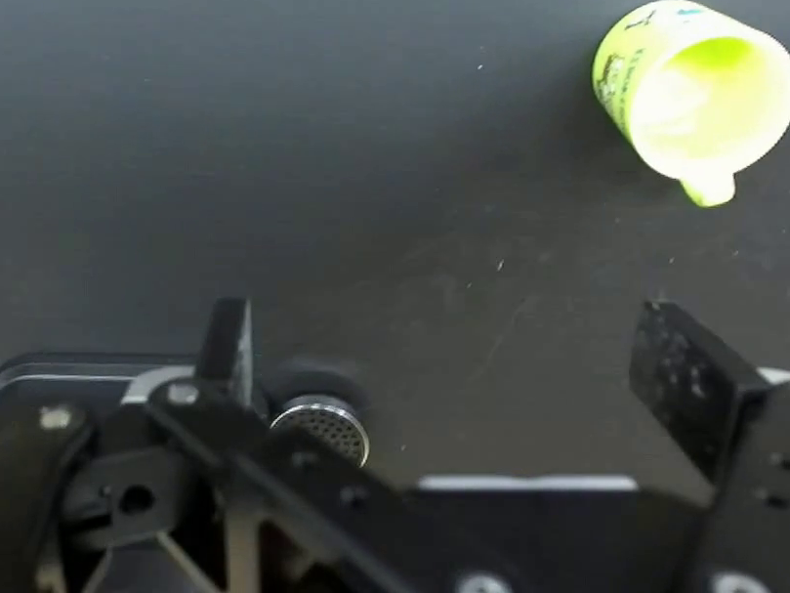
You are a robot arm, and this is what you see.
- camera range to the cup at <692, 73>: 46 cm
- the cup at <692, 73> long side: 12 cm
